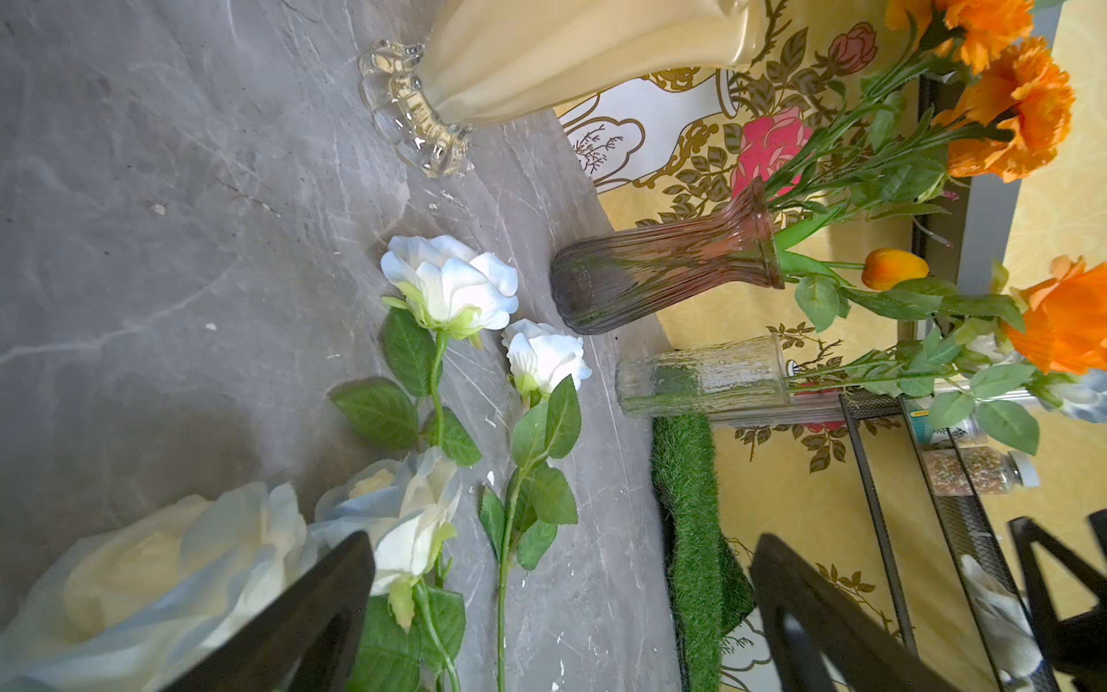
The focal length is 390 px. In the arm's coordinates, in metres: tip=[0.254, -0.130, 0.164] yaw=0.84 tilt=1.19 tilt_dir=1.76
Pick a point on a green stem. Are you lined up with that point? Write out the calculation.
Green stem: at (447, 659)
Where the gripper would land if lowered vertically: (311, 530)
Error right in the picture ~ 0.088 m
Error up in the picture ~ -0.066 m
Picture right, in the arm's axes = (cos(yaw), sin(yaw)) = (cos(0.84), sin(0.84)) = (0.667, 0.745)
Picture up, in the arm's axes = (-sin(yaw), cos(yaw)) = (-0.745, 0.667)
Move = error right * picture right + error up * picture up = 0.088 * (0.667, 0.745) + (-0.066) * (-0.745, 0.667) = (0.108, 0.022) m
Goal = tip + move = (0.254, -0.130) + (0.108, 0.022) = (0.362, -0.108) m
Length of the move = sqrt(0.108**2 + 0.022**2) = 0.110 m
Lined up (within 0.02 m)? 0.110 >= 0.02, so no
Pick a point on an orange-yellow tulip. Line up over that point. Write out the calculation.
Orange-yellow tulip: at (889, 265)
Where the gripper would land if lowered vertically: (311, 530)
Error right in the picture ~ 0.310 m
Error up in the picture ~ 0.181 m
Picture right, in the arm's axes = (cos(yaw), sin(yaw)) = (cos(0.84), sin(0.84)) = (0.667, 0.745)
Picture up, in the arm's axes = (-sin(yaw), cos(yaw)) = (-0.745, 0.667)
Move = error right * picture right + error up * picture up = 0.310 * (0.667, 0.745) + 0.181 * (-0.745, 0.667) = (0.072, 0.352) m
Goal = tip + move = (0.254, -0.130) + (0.072, 0.352) = (0.326, 0.222) m
Length of the move = sqrt(0.072**2 + 0.352**2) = 0.359 m
Lined up already (within 0.02 m)? 0.359 >= 0.02, so no
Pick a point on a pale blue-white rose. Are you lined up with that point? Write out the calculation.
Pale blue-white rose: at (459, 286)
Where the gripper would land if lowered vertically: (311, 530)
Error right in the picture ~ 0.052 m
Error up in the picture ~ 0.122 m
Picture right, in the arm's axes = (cos(yaw), sin(yaw)) = (cos(0.84), sin(0.84)) = (0.667, 0.745)
Picture up, in the arm's axes = (-sin(yaw), cos(yaw)) = (-0.745, 0.667)
Move = error right * picture right + error up * picture up = 0.052 * (0.667, 0.745) + 0.122 * (-0.745, 0.667) = (-0.056, 0.120) m
Goal = tip + move = (0.254, -0.130) + (-0.056, 0.120) = (0.198, -0.010) m
Length of the move = sqrt((-0.056)**2 + 0.120**2) = 0.132 m
Lined up (within 0.02 m)? 0.132 >= 0.02, so no
